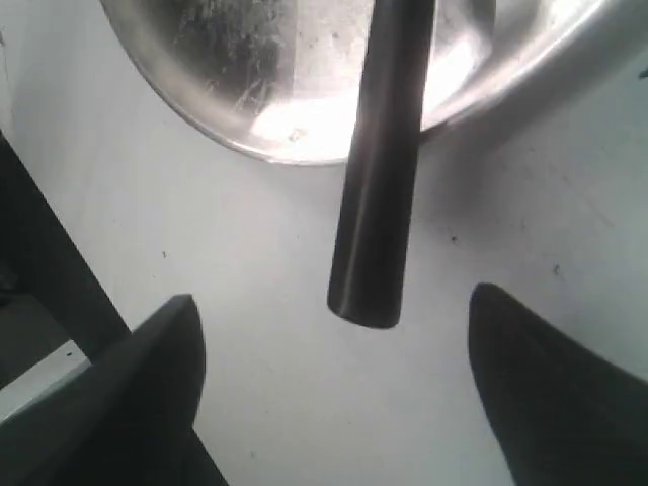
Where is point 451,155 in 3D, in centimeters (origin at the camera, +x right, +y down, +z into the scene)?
(3.9, -1.9, 15.2)

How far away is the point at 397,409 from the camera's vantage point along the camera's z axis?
177mm

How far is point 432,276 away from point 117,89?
0.195m

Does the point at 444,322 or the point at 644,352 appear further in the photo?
the point at 444,322

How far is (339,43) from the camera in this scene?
0.164 m

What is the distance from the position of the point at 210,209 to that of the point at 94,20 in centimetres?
12.6

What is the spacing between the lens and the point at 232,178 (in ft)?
0.703

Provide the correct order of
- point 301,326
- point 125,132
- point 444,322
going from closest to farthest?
point 444,322 < point 301,326 < point 125,132

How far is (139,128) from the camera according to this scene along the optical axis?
0.254 meters

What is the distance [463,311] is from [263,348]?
98mm

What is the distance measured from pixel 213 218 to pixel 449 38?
13.1cm

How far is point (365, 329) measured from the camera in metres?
0.181

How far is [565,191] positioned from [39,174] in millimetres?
334

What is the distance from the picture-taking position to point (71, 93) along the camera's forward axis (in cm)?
29.4

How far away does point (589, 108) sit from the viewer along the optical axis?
12.7 centimetres

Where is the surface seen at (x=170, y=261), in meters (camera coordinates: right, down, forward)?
(-0.077, 0.022, 0.254)

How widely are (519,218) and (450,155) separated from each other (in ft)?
0.090

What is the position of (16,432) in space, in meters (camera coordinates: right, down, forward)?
(-0.043, 0.030, 0.070)

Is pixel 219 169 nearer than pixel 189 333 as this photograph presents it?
No

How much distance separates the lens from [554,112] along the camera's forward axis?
0.133m

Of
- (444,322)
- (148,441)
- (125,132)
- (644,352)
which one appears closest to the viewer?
(148,441)

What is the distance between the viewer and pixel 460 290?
155 mm

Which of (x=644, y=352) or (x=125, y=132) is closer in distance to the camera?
(x=644, y=352)
